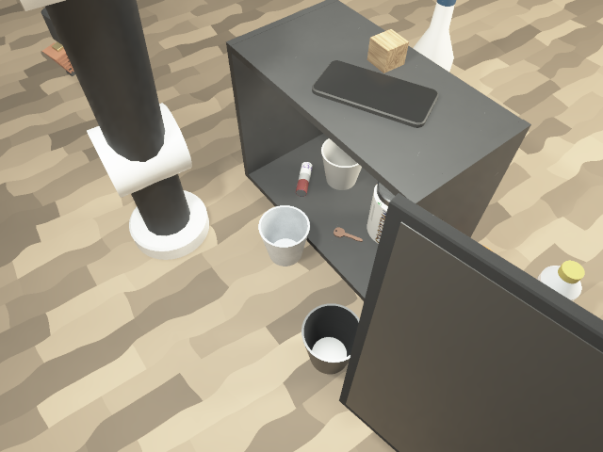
- how far past the cube @ (x=387, y=51) is the cup @ (x=330, y=336), depth-wise
A. 11 cm B. 5 cm C. 23 cm
- A. 11 cm
- Is it the phone @ (x=376, y=93) or the surface at (x=336, y=239) that's closer to the camera?
A. the surface at (x=336, y=239) B. the phone @ (x=376, y=93)
- B. the phone @ (x=376, y=93)
- Looking at this photo, what's the depth of the surface at (x=469, y=55)?
A. 54 cm B. 113 cm
- B. 113 cm
- I'm trying to tell which is farther from the camera, the surface at (x=384, y=449) or the surface at (x=261, y=173).
A. the surface at (x=384, y=449) B. the surface at (x=261, y=173)
- B. the surface at (x=261, y=173)
- Could you figure out which of the surface at (x=281, y=21) and the surface at (x=568, y=16) is farther away?
A. the surface at (x=281, y=21) B. the surface at (x=568, y=16)
- B. the surface at (x=568, y=16)
- Tell me how far it is between the cup @ (x=330, y=336) and the phone @ (x=376, y=93).
A. 36 cm B. 83 cm C. 127 cm D. 55 cm
- A. 36 cm
- depth from camera for the surface at (x=338, y=250)
A. 171 cm B. 79 cm
- B. 79 cm
- If I drew a straight line from the surface at (x=336, y=239) to the cube @ (x=387, y=51), how long would it be?
A. 121 cm B. 33 cm C. 63 cm D. 17 cm
- B. 33 cm
